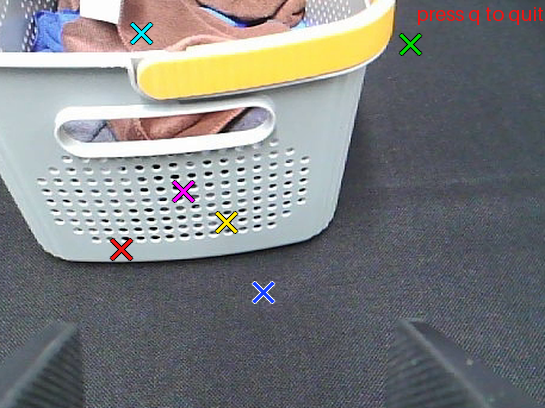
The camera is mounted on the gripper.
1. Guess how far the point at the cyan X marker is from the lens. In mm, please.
467
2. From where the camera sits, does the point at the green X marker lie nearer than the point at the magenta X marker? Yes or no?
no
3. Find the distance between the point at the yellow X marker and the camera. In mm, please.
404
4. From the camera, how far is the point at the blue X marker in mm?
421
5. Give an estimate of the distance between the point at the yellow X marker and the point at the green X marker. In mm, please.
333
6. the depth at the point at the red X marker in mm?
413
